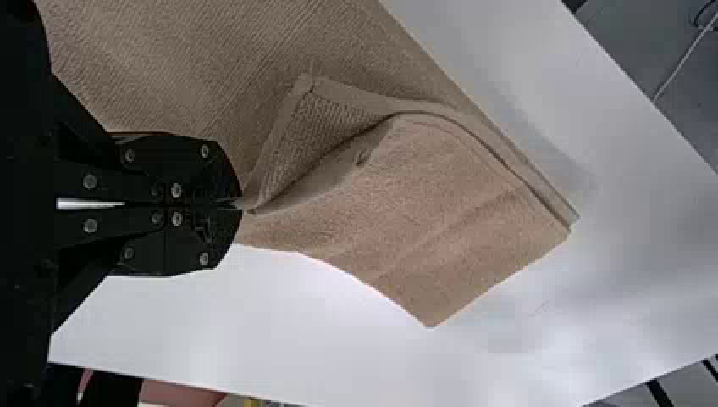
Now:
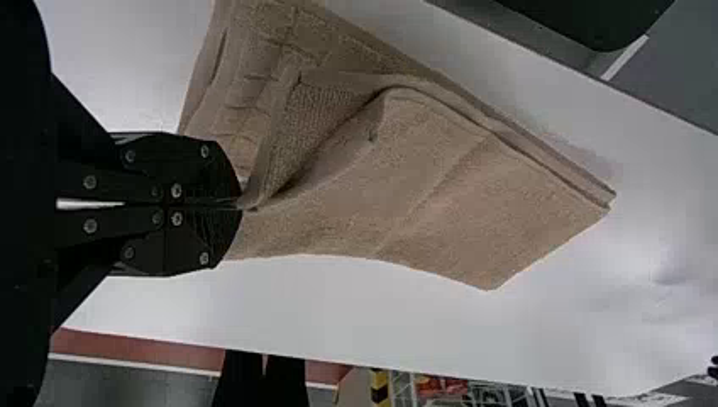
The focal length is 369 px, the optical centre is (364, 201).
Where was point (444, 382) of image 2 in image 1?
out of view
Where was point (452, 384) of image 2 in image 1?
out of view
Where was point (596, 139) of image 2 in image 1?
[454, 17]
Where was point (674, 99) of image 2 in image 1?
hidden
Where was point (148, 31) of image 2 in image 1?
out of view
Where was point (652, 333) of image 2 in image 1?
[522, 362]
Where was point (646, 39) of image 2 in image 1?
hidden
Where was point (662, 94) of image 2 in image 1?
hidden
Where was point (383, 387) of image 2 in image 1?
out of view
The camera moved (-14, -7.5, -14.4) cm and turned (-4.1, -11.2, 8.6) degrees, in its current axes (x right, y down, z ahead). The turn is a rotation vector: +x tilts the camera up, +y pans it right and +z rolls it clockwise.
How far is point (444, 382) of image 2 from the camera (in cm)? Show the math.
Same point in image 1: out of view, so can't triangulate
Depth ≈ 179.8 cm
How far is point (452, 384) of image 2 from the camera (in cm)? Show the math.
Same point in image 1: out of view, so can't triangulate
Depth ≈ 176.2 cm
